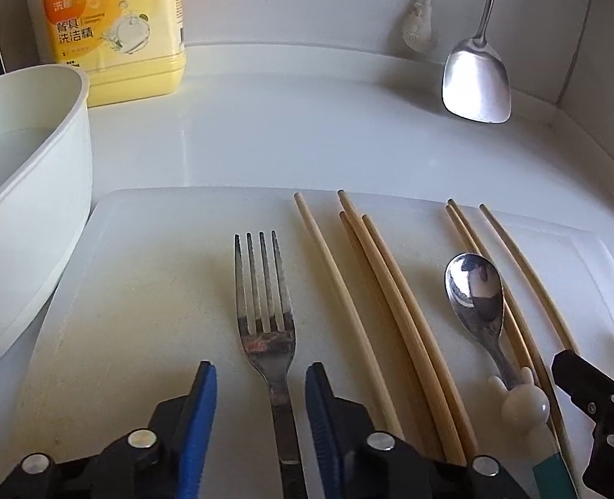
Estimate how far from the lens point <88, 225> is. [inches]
Maybe 6.8 inches.
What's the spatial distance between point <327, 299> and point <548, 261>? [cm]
16.3 centimeters or so.
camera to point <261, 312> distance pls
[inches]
I'd say 5.7 inches.
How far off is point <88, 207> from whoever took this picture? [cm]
Roughly 17.7 centimeters.
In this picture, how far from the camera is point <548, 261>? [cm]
Close to 20.1 centimeters.
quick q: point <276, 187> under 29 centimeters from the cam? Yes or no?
Yes.
